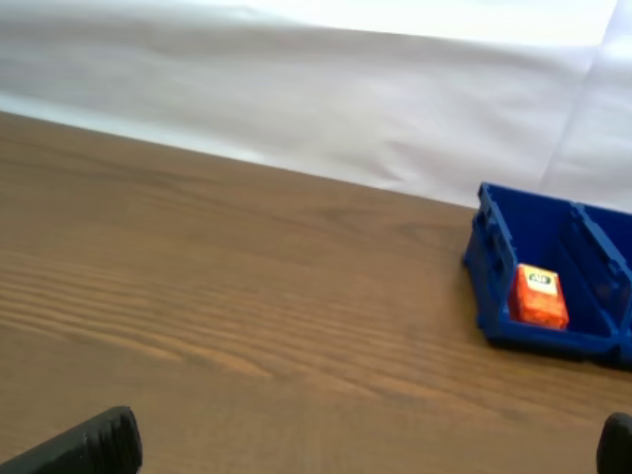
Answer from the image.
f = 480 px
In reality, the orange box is 43 millimeters wide.
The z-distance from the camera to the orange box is 380 millimeters.
